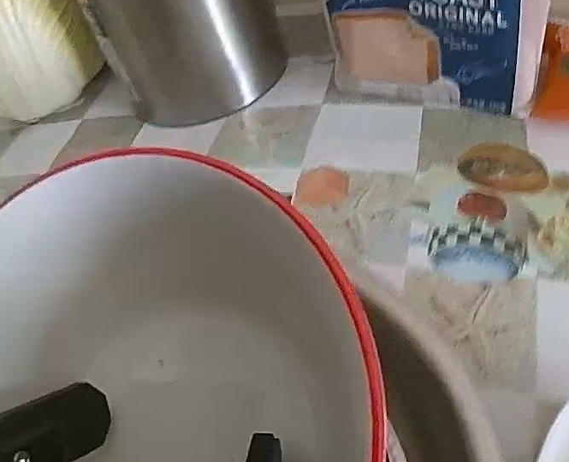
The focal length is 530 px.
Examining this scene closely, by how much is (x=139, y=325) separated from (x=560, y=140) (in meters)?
0.270

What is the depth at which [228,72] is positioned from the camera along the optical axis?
0.344 meters

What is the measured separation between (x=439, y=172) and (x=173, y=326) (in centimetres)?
20.1

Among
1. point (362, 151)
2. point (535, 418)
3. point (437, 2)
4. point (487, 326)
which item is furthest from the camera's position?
point (362, 151)

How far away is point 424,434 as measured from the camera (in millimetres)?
161

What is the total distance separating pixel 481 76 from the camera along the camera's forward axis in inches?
11.47

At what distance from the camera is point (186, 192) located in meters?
0.112

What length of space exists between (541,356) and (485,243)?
2.64 inches

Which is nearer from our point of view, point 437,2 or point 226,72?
point 437,2

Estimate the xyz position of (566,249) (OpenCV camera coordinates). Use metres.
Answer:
(0.145, 0.006, 0.245)

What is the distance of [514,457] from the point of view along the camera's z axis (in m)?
0.190

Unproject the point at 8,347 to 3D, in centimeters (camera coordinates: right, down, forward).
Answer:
(-7.4, 2.9, 12.4)

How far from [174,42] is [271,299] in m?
0.251

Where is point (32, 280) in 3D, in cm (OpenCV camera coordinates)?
(-6.5, 1.1, 12.3)

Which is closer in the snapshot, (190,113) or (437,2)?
(437,2)

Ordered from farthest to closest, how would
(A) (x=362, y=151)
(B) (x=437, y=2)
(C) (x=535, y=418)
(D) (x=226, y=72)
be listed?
(D) (x=226, y=72) → (A) (x=362, y=151) → (B) (x=437, y=2) → (C) (x=535, y=418)

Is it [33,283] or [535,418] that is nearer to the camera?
[33,283]

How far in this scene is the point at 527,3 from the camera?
0.242m

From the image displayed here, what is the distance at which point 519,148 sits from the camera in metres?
0.291

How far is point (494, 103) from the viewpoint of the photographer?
30.4 centimetres

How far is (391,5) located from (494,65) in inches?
2.70

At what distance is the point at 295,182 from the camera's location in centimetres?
30.8

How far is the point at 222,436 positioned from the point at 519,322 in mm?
161
